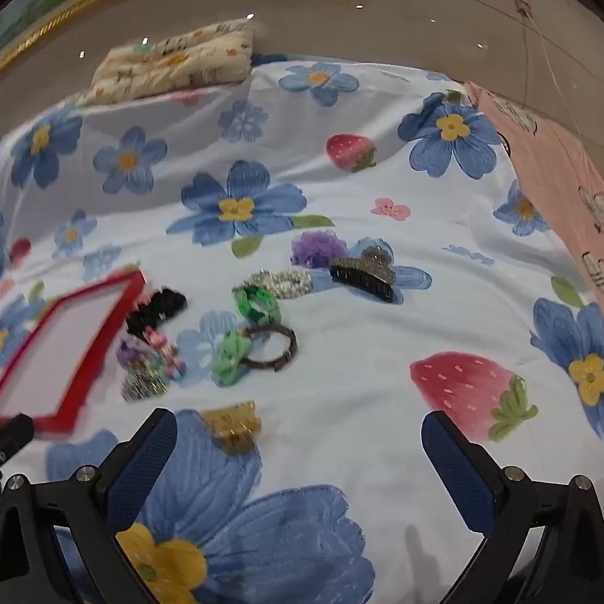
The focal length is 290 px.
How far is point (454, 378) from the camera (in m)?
0.238
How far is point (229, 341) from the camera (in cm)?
29.8
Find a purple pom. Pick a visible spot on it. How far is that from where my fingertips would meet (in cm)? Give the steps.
Where the fingertips would meet: pixel (299, 407), depth ≈ 12.9 cm
Purple pom: pixel (313, 250), depth ≈ 41.8 cm
Forward = object depth - fingertip depth = 41.8 - 12.9 = 28.9 cm
Right of the fingertips ≈ 2.3 cm
Down from the fingertips ≈ -14.8 cm
Total distance = √(forward² + right² + down²) = √(28.9² + 2.3² + (-14.8)²) = 32.6 cm
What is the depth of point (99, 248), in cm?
57.0
